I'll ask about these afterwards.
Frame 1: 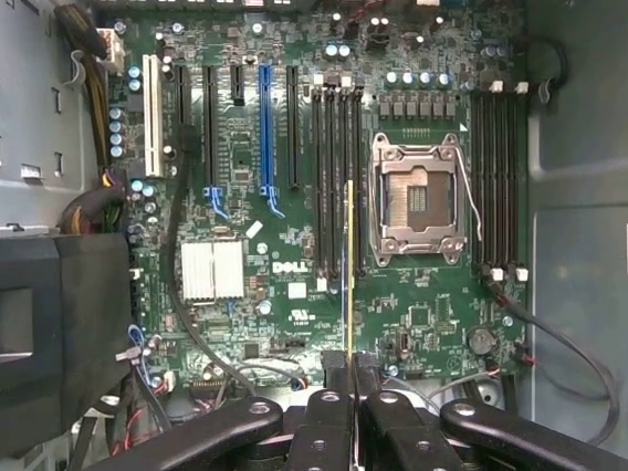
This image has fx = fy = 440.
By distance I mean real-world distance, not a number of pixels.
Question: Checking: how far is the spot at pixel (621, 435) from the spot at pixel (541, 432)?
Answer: 0.23 meters

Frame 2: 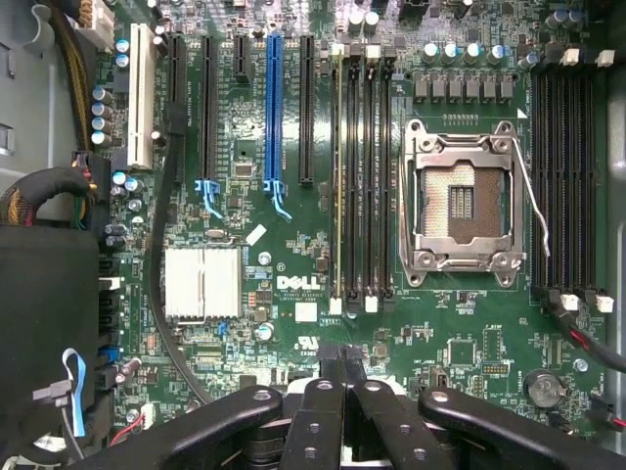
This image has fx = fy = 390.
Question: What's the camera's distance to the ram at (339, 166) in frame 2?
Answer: 0.24 meters

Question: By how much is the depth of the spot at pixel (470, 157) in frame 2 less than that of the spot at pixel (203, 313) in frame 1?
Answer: 0.10 meters

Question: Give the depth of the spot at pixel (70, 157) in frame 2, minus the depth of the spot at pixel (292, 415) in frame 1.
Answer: 0.12 meters

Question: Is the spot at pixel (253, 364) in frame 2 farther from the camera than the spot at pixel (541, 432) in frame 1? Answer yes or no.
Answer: yes

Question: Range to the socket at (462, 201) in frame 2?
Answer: 0.24 meters

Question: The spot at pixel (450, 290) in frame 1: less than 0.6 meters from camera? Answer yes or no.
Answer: yes

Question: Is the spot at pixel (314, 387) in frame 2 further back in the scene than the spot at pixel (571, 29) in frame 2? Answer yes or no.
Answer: no

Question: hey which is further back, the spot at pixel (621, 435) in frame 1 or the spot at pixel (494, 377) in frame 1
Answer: the spot at pixel (494, 377) in frame 1

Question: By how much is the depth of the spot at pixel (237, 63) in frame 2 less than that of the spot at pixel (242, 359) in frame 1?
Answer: 0.10 meters

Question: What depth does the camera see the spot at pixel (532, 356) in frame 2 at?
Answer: 0.24 meters

